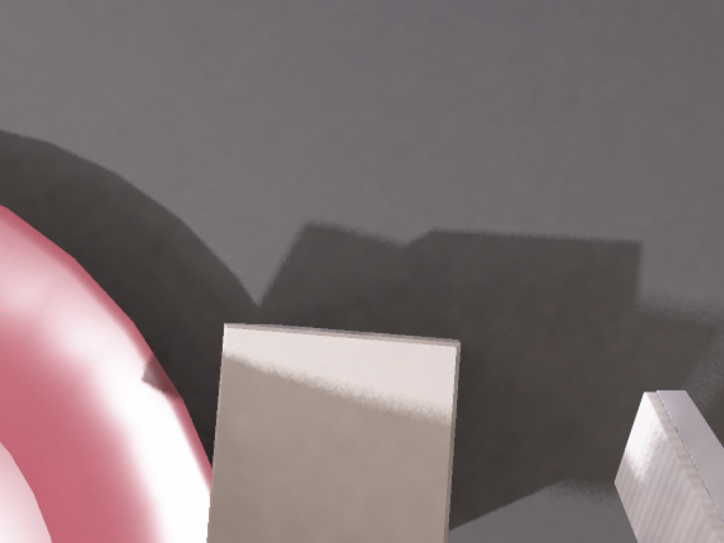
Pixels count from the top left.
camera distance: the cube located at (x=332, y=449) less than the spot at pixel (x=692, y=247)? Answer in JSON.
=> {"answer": true}
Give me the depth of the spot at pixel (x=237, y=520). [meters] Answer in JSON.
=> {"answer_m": 0.129}
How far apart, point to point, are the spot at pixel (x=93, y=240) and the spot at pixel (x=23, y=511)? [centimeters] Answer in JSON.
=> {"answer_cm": 5.9}
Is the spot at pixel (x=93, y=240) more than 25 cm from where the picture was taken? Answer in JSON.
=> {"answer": false}
